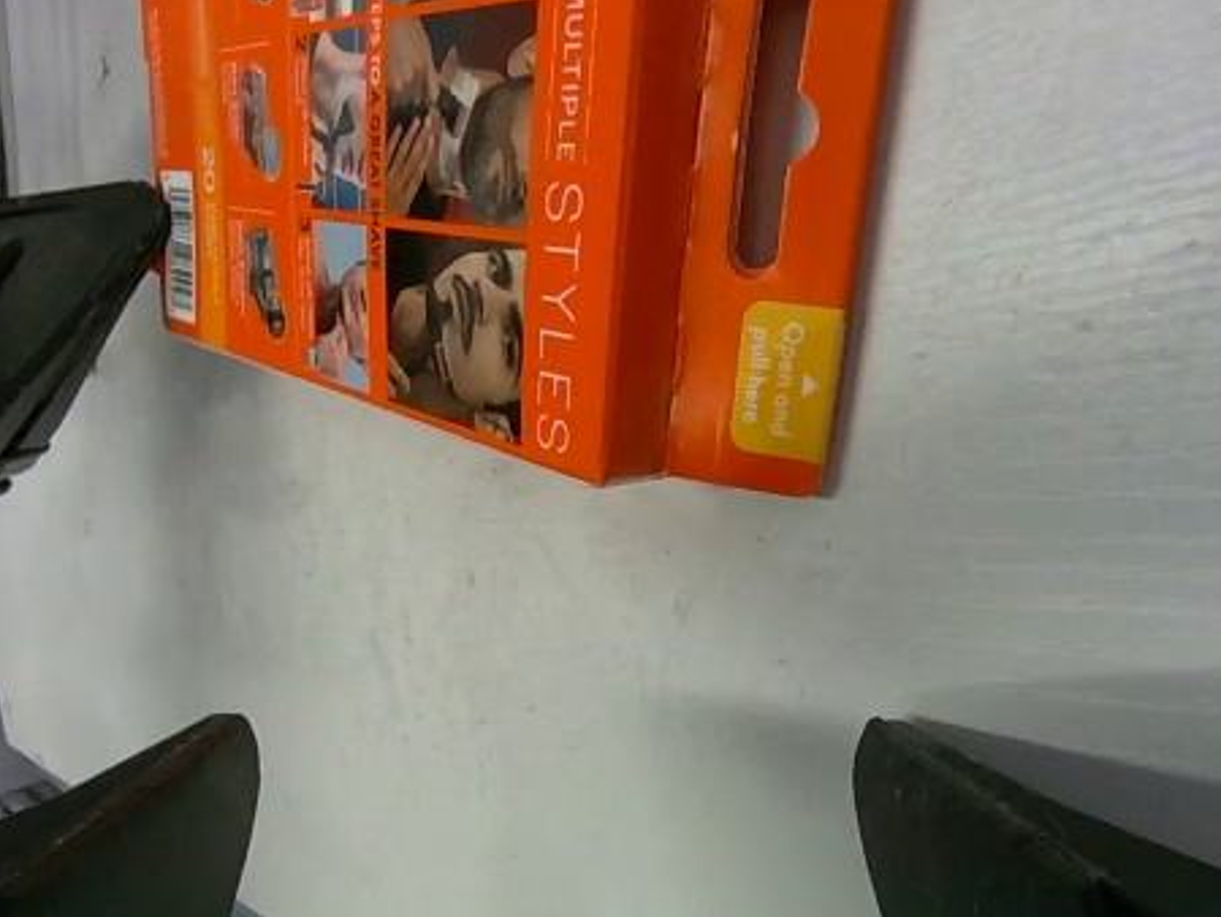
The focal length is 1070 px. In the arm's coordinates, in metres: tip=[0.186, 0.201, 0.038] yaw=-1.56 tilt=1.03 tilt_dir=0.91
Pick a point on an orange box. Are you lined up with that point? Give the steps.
Orange box: pixel (457, 166)
Going straight down, the gripper lands at: (729, 664)
Gap right in the picture ≈ -0.039 m
Gap up in the picture ≈ 0.075 m
Picture right, in the arm's axes = (cos(yaw), sin(yaw)) = (cos(-1.56), sin(-1.56)) = (0.011, -1.000)
Picture up, in the arm's axes = (-sin(yaw), cos(yaw)) = (1.000, 0.011)
Move = gap right · picture right + gap up · picture up = -0.039 · (0.011, -1.000) + 0.075 · (1.000, 0.011) = (0.075, 0.040) m
New position = tip + move = (0.186, 0.201) + (0.075, 0.040) = (0.261, 0.241) m
Length of the move = √(0.075² + 0.040²) = 0.085 m
Lined up (within 0.02 m)? 0.085 ≥ 0.02, so no
